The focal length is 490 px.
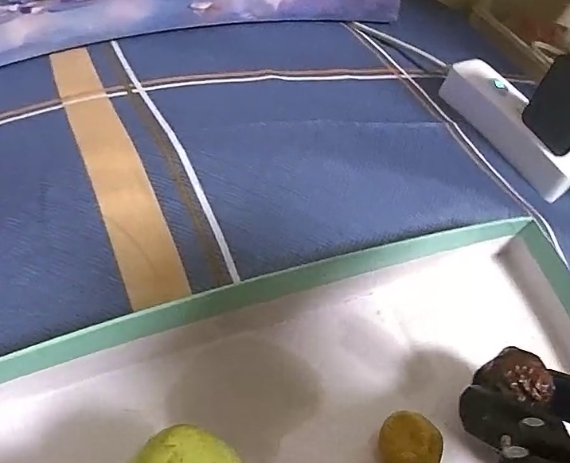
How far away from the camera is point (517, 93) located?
33.3cm

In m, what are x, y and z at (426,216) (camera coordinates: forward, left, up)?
(0.255, -0.075, 0.011)

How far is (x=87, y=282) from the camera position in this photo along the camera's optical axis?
0.613 ft

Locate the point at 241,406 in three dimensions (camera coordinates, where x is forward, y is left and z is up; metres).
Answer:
(0.170, 0.015, -0.064)

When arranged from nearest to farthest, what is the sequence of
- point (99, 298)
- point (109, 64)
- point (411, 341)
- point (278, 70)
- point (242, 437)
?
point (242, 437)
point (99, 298)
point (411, 341)
point (109, 64)
point (278, 70)

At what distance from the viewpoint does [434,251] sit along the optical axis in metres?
0.22

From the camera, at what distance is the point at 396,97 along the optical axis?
0.33 m

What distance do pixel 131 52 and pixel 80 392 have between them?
238 mm

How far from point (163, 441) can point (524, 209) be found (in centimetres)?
26.7

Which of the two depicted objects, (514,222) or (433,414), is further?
(514,222)

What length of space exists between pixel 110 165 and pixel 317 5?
0.24 meters

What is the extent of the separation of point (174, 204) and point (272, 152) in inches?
2.55

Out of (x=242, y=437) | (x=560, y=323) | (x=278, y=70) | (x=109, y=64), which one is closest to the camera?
(x=242, y=437)

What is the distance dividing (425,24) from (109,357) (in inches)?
17.14

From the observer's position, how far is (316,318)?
0.660 feet

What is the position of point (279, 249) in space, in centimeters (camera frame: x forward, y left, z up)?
(21.8, 0.3, -0.8)

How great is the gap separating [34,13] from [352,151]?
8.64 inches

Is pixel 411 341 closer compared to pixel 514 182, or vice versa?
pixel 411 341

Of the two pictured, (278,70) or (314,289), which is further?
(278,70)

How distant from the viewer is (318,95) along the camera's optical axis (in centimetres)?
30.6

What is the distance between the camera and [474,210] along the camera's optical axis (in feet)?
0.89

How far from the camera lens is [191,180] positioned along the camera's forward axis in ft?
0.76

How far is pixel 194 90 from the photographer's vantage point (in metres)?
0.28
